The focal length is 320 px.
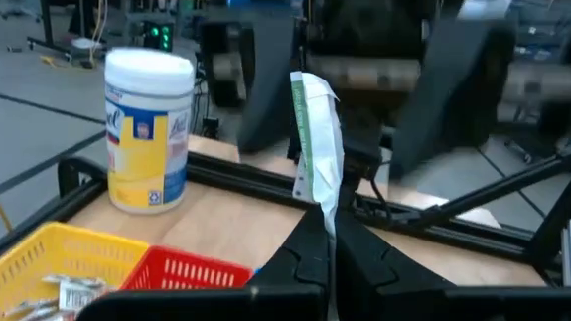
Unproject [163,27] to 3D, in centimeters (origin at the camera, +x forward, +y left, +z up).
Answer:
(436.3, 165.0, 179.9)

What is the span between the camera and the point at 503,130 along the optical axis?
5.93 inches

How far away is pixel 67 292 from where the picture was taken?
31.4cm

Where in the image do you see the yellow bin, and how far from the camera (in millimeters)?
(91, 252), 342 millimeters

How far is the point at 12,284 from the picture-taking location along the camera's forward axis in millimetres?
298

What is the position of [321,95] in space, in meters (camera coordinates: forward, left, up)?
(0.100, -0.011, 0.020)

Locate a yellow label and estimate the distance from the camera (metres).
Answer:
(149,130), 0.404 metres

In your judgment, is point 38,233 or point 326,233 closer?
point 326,233

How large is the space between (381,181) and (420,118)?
0.62 meters

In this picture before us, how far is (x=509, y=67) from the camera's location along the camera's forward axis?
0.443 ft

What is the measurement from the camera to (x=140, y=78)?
380 mm

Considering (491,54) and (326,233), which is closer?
(326,233)

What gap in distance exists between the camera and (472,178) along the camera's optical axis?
10.159 feet

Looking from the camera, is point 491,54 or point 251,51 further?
point 251,51

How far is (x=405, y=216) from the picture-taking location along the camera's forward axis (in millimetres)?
559

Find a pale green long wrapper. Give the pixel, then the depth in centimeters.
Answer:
[316, 138], 9.9 centimeters

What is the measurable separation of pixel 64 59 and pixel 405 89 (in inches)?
177.58

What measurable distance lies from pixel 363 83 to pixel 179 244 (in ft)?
1.16

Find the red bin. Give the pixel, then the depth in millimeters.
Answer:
(186, 270), 342 millimeters

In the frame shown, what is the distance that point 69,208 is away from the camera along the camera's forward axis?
0.42 meters

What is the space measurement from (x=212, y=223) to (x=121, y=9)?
4475 millimetres
